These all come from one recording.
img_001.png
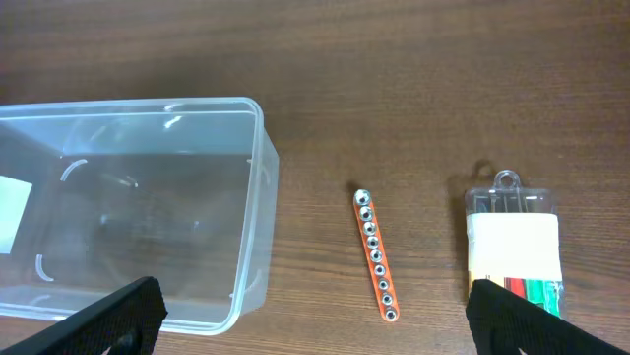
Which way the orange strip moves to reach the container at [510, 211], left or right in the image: right.
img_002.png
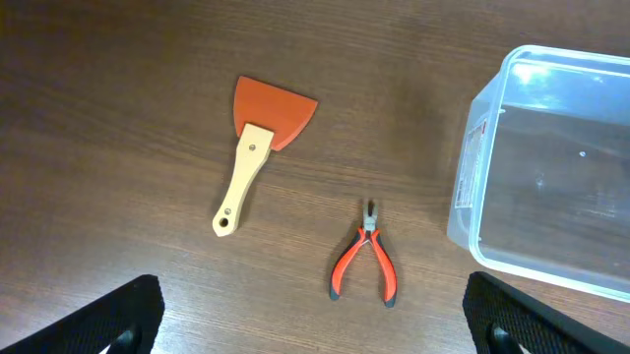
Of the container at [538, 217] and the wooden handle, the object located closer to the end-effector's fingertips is the wooden handle.
